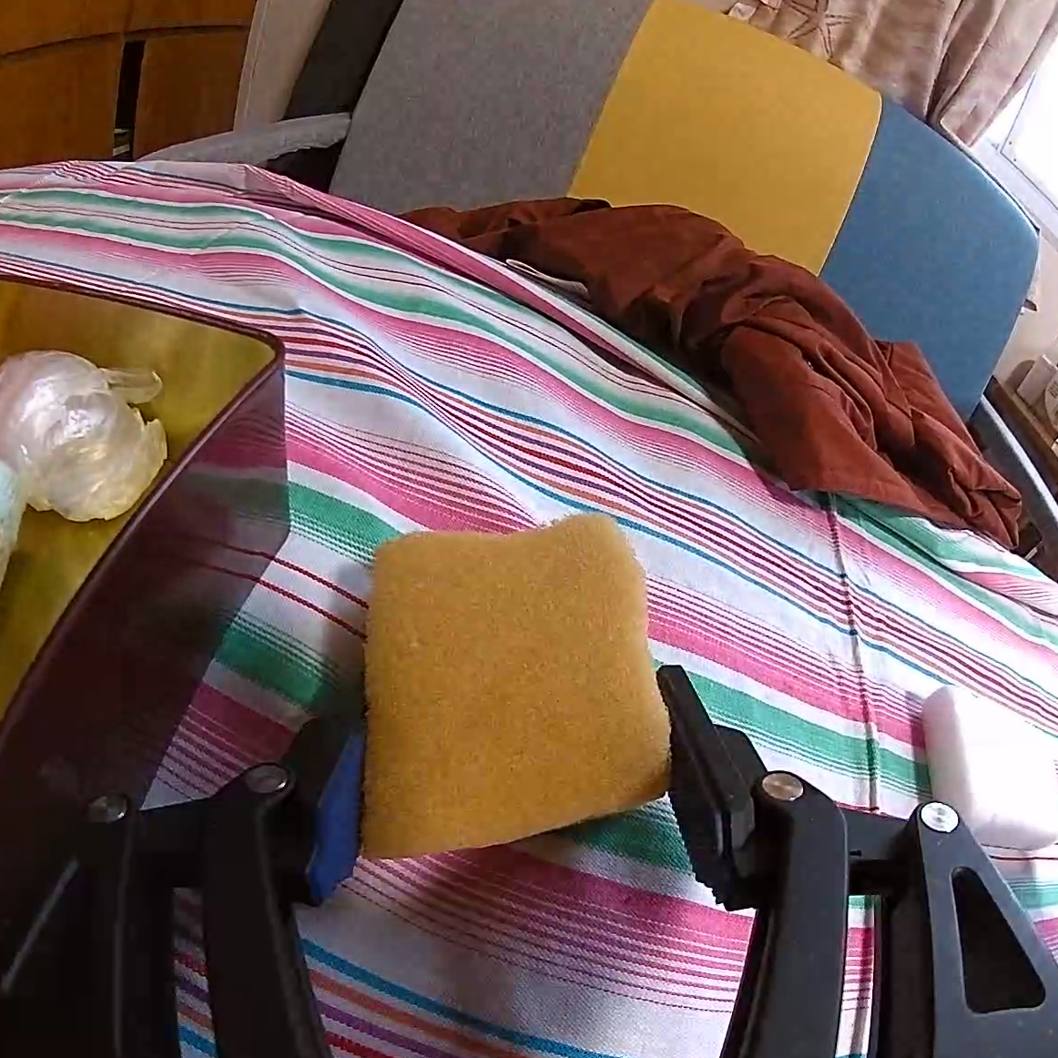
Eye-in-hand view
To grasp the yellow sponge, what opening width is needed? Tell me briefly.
Just about 2.2 in.

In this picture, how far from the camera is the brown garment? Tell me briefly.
Depth: 8.9 in.

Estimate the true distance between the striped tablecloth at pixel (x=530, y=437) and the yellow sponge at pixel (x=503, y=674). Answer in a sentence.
My estimate is 4.5 in.

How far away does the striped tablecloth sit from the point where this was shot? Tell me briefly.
Approximately 7.8 in.

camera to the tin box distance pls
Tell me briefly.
Looks like 3.4 in.

